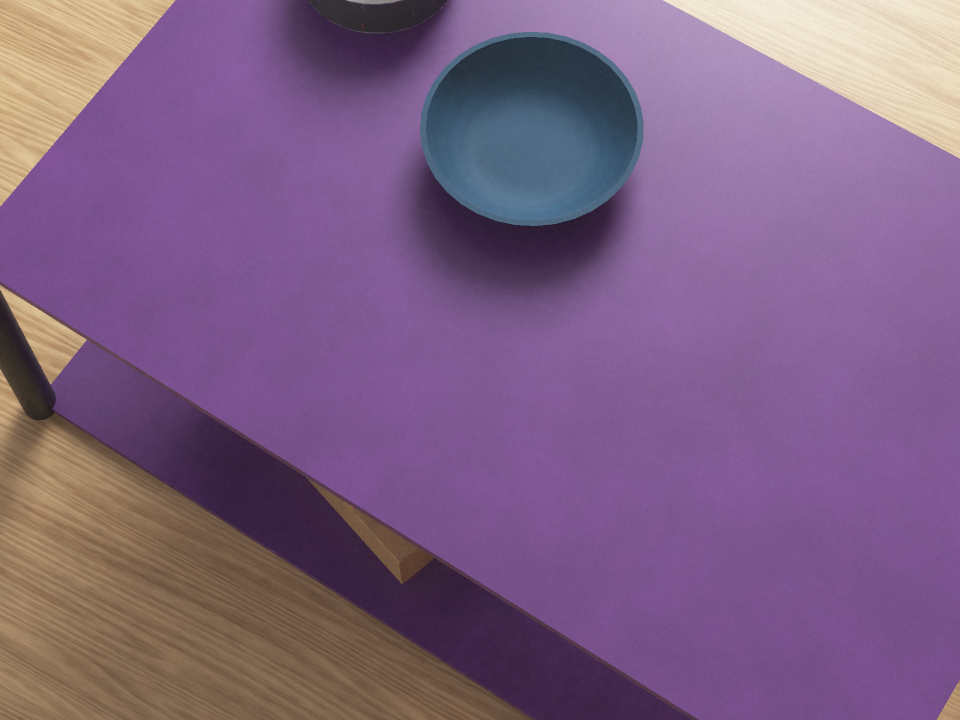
**Question:** Checking: how far is pixel 657,491 from the bowl located at 531,128? Tell me briefly.
**Answer:** Somewhere around 0.200 m.

**Question:** Of pixel 936,37 and the bowl located at 531,128, which one is farther from the camera? Answer in a sentence.
**Answer:** Pixel 936,37 is the more distant one.

**Question:** What's the range from the camera to pixel 874,617? Tell me briefly.
**Answer:** 0.909 m.

**Question:** How far back from the lens is pixel 231,518? Tell me briefly.
**Answer:** Estimated at 1.126 m.

**Question:** Tell me the distance from the viewpoint to pixel 147,396. Answer in a sentence.
**Answer:** That's 1.157 m.

